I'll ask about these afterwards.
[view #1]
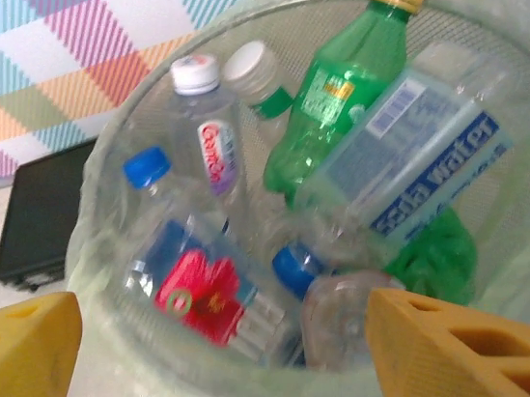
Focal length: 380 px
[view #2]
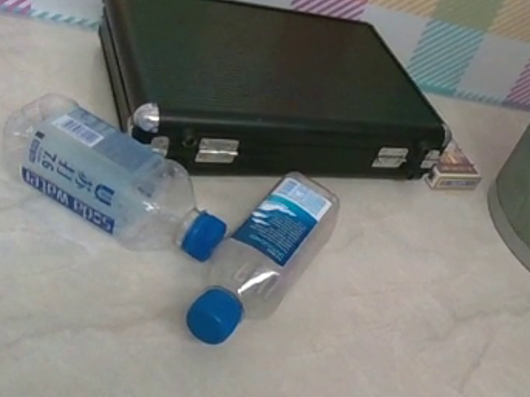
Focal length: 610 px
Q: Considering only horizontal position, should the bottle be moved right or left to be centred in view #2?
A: right
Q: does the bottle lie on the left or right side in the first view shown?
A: right
